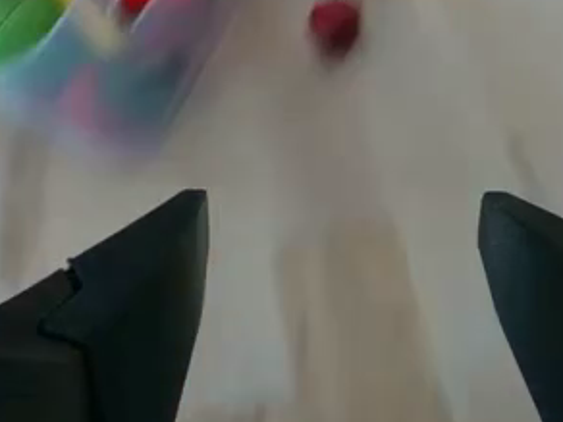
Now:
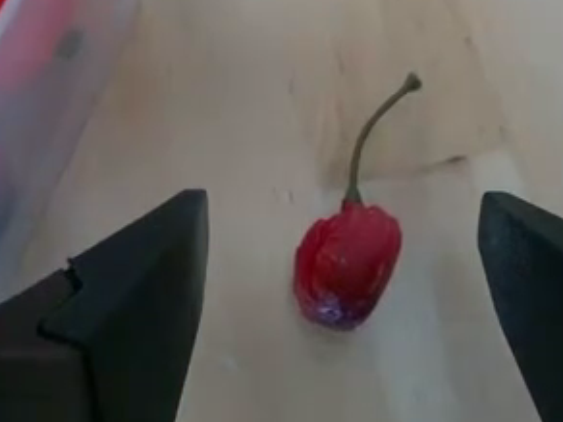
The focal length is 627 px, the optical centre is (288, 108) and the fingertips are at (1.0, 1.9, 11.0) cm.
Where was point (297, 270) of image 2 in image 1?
[309, 27]
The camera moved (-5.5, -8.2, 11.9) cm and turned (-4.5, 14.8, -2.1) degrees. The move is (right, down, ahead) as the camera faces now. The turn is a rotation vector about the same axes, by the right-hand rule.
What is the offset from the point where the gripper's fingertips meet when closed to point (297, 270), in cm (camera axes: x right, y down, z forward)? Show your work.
Same point in image 1: (309, 27)
Lens distortion: small
Corrected for the turn = (309, 27) rotated by (4.5, -14.8, 2.1) degrees = (148, -29)
Disparity in y = -29 - 270 = -299 px
Pixels from centre = -29 - 108 = -137 px
Depth = (focal length * move down - pixels from centre * move ahead) / disparity = (627 * (-8.2) - (-137) * 11.9) / (-299) = (-5141.4 - (-1630.3)) / (-299) = -3511.1 / (-299) = 11.7 cm
Right of the camera = (x - centre x) * depth / focal length = (297 - 288) * 11.7 / 627 = 0.2 cm
Down from the camera = (y - centre y) * depth / focal length = (270 - 108) * 11.7 / 627 = 3.0 cm
Offset = (right, down, depth) - fingertips = (0.2, 3.0, 11.7) - (1.0, 1.9, 11.0) = (-0.8, 1.1, 0.7) cm
Between the fingers? maybe
